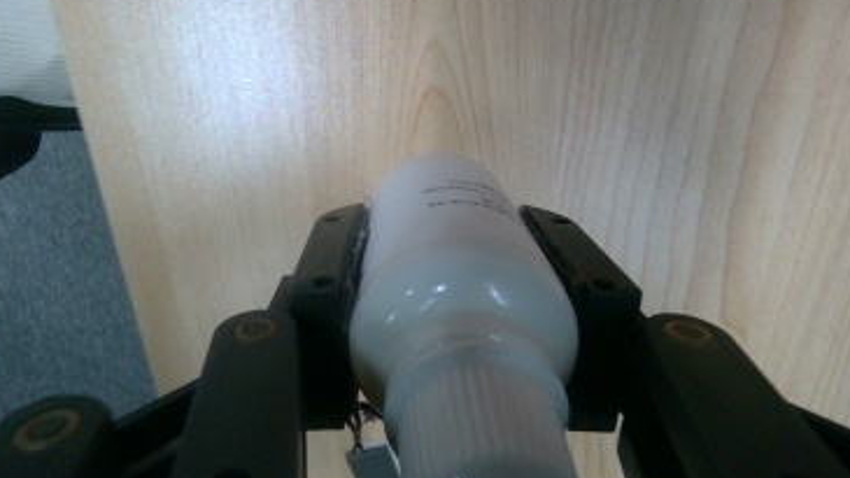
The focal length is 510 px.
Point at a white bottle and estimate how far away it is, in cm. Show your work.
Location: (464, 322)
Opposite edges: (350, 332), (576, 329)
Size in the image = sqrt((576 - 350)^2 + (332 - 329)^2) = 226 px
Real size: about 3.2 cm
Depth = focal length * real size / size in the image = 510 * 3.2 / 226 = 7.2 cm
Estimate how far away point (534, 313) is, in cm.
6.9
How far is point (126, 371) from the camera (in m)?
0.997
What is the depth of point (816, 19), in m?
0.166
